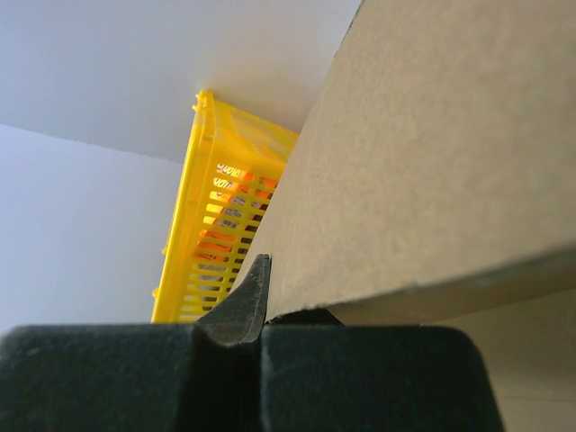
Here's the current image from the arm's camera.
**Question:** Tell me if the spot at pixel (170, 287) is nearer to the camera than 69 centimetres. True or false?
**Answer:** True.

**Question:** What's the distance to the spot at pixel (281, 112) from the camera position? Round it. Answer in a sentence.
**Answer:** Seen from the camera, the spot at pixel (281, 112) lies at a depth of 75 centimetres.

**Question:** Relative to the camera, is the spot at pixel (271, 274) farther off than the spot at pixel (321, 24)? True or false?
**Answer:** False.

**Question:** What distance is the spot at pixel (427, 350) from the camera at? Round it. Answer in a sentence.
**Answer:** In camera coordinates, the spot at pixel (427, 350) has a depth of 3 centimetres.

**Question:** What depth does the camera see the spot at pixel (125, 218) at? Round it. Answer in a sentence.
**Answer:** The distance between the lens and the spot at pixel (125, 218) is 81 centimetres.

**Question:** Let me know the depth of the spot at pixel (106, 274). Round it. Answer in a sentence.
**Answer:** From the viewpoint of this photo, the spot at pixel (106, 274) is 75 centimetres away.

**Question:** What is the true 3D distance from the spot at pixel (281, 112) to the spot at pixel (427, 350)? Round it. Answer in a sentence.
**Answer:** Measured point to point, the spot at pixel (281, 112) and the spot at pixel (427, 350) are 76 centimetres apart.

